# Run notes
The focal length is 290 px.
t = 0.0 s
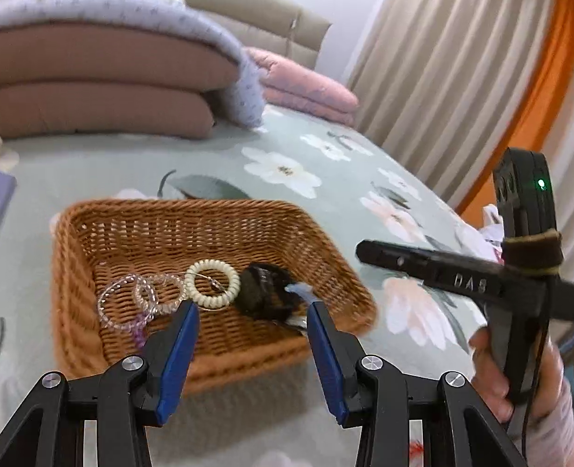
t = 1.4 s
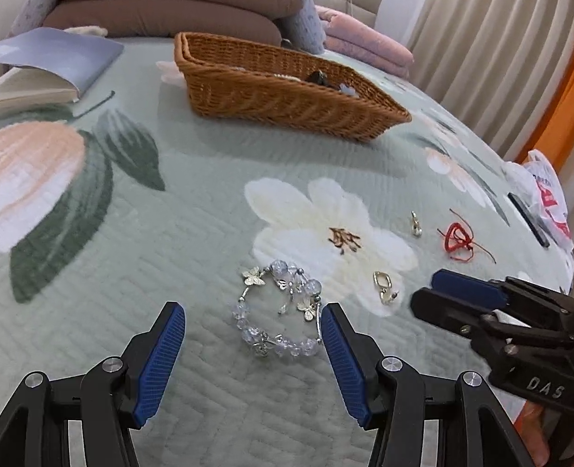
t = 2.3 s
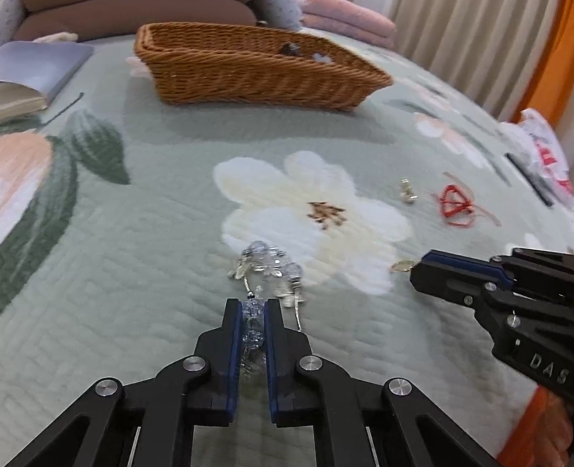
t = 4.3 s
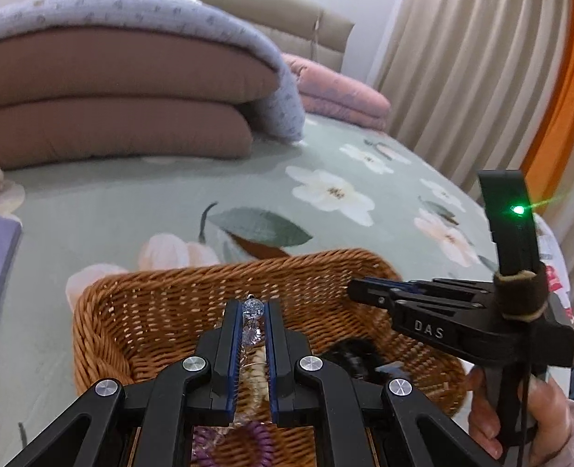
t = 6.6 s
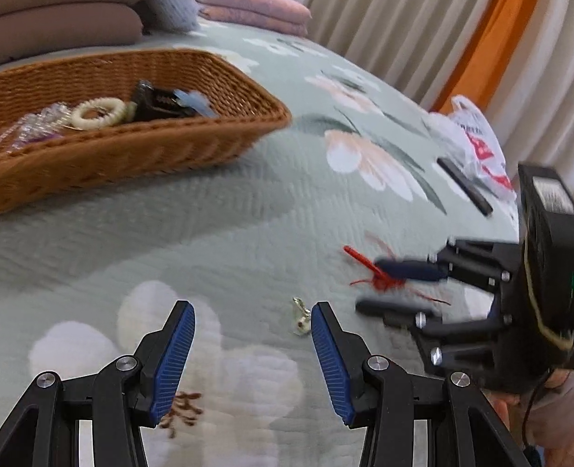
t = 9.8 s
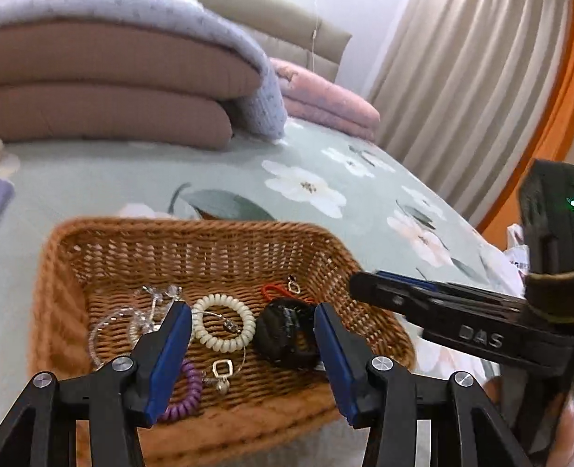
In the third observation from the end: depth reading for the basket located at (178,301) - 7.5 in
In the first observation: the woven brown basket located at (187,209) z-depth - 11.0 in
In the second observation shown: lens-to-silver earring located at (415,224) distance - 9.8 in
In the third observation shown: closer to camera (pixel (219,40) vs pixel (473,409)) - Pixel (473,409)
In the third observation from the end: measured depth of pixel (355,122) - 50.9 in
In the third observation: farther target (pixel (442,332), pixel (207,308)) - Pixel (442,332)
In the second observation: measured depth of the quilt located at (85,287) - 4.5 in
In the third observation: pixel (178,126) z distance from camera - 8.5 in
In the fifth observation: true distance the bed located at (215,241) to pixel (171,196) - 2.0 in
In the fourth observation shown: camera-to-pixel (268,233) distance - 14.7 in
